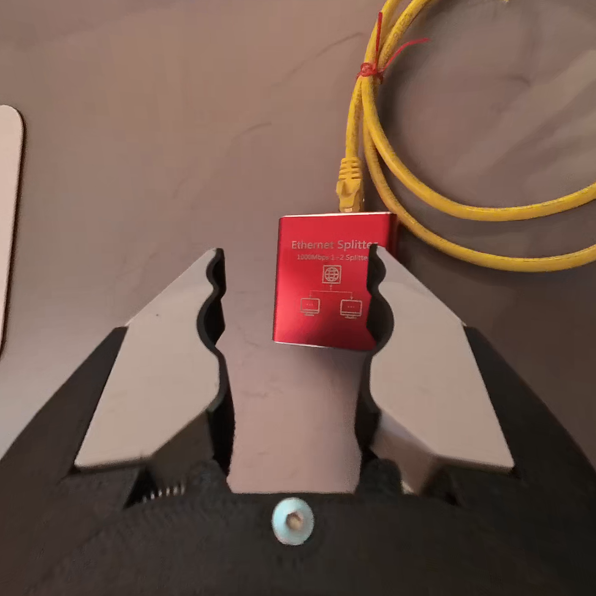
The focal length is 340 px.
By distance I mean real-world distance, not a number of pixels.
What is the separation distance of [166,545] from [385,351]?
57mm

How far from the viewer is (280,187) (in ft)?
0.641

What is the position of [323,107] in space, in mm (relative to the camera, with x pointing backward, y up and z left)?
(-187, 108, -14)

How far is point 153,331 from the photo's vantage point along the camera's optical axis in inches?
3.51

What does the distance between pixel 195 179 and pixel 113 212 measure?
0.073 m

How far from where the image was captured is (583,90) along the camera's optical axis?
14.5cm

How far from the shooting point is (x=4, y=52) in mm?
291

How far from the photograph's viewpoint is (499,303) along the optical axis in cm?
15.6

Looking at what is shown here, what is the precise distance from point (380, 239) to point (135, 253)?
171mm

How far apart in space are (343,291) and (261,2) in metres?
0.191

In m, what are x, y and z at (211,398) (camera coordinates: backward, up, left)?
(-0.072, -0.021, 0.018)

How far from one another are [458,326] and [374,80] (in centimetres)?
13.1

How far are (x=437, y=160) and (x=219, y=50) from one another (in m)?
0.157

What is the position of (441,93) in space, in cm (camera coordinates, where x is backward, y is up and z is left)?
(-16.5, 10.3, -7.1)

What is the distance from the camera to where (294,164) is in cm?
19.3

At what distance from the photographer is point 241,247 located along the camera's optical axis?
204mm

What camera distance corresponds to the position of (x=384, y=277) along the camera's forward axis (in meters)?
0.112

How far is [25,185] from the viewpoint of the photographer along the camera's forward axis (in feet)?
0.905
